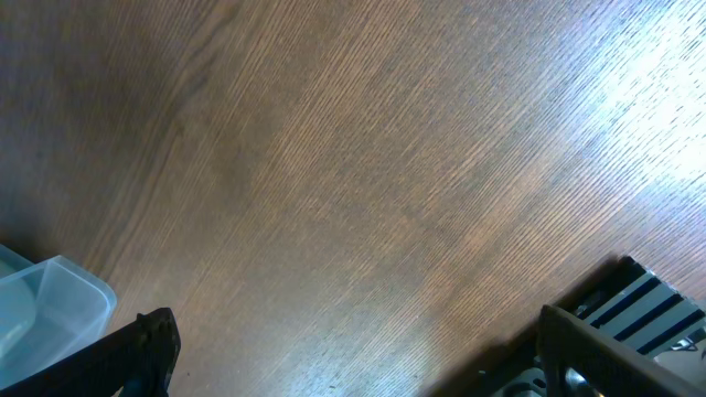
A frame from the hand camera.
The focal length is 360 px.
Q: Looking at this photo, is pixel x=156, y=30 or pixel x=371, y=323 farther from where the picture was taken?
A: Pixel x=371, y=323.
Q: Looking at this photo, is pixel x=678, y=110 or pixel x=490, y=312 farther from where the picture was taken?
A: Pixel x=490, y=312.
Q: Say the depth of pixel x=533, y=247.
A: Roughly 10.4 inches.
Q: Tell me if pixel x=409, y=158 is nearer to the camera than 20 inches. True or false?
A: True.
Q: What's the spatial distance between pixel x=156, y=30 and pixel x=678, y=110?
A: Roughly 13.8 inches.
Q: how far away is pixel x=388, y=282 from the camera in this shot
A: Roughly 11.6 inches.
